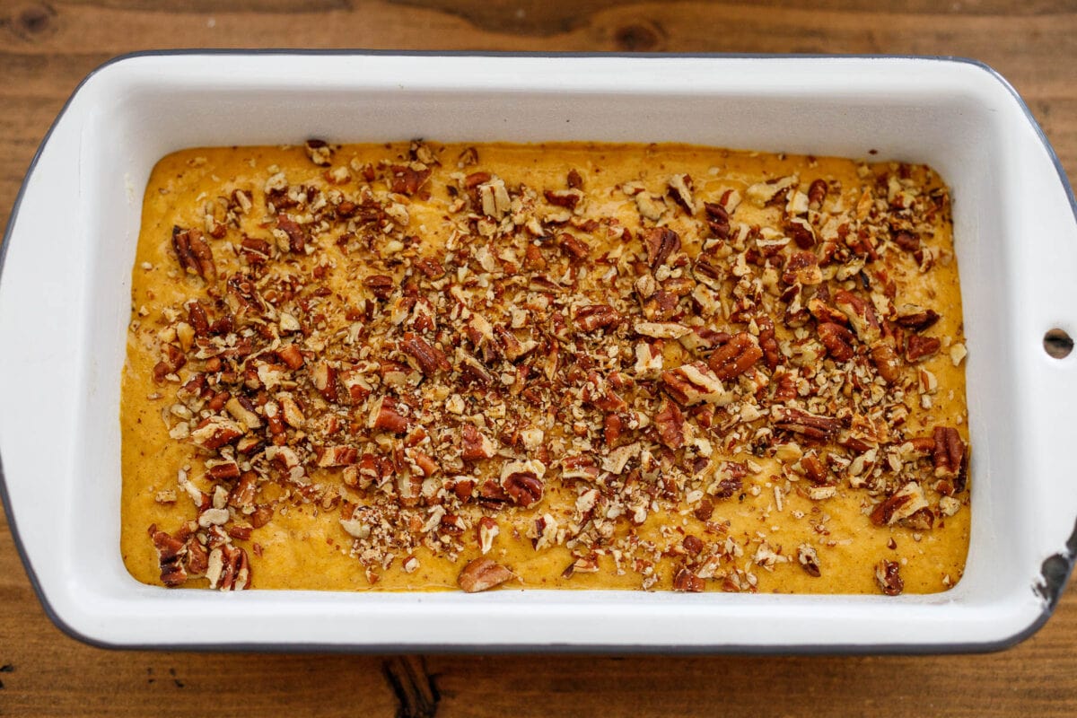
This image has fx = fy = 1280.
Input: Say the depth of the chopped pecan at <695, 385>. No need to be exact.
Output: The camera is 33 cm from the chopped pecan at <695, 385>.
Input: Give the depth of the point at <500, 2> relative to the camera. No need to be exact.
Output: Around 37 cm.
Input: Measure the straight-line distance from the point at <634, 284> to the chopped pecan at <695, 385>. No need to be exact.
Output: Looks like 3 cm.
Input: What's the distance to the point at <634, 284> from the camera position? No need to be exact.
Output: It's 34 cm away.
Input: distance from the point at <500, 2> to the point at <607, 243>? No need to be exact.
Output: Somewhere around 8 cm.
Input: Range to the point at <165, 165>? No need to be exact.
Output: It's 35 cm away.
